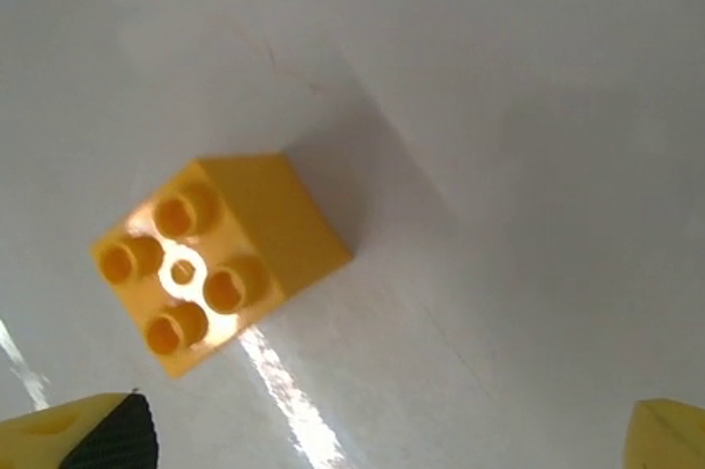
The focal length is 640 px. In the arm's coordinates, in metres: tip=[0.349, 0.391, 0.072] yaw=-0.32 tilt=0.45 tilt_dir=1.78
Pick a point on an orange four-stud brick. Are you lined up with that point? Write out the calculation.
Orange four-stud brick: pixel (222, 262)
Where the gripper would land: (442, 326)
Error right in the image ≈ -0.034 m
Error up in the image ≈ 0.019 m
Image right, in the arm's axes = (cos(yaw), sin(yaw)) = (cos(-0.32), sin(-0.32)) = (0.949, -0.315)
Image up, in the arm's axes = (-sin(yaw), cos(yaw)) = (0.315, 0.949)
Move = error right · image right + error up · image up = -0.034 · (0.949, -0.315) + 0.019 · (0.315, 0.949) = (-0.026, 0.029) m
Target = tip + move = (0.349, 0.391) + (-0.026, 0.029) = (0.323, 0.420) m
Distance to move = √((-0.026)² + 0.029²) = 0.039 m
Lined up (within 0.02 m)? 0.039 ≥ 0.02, so no
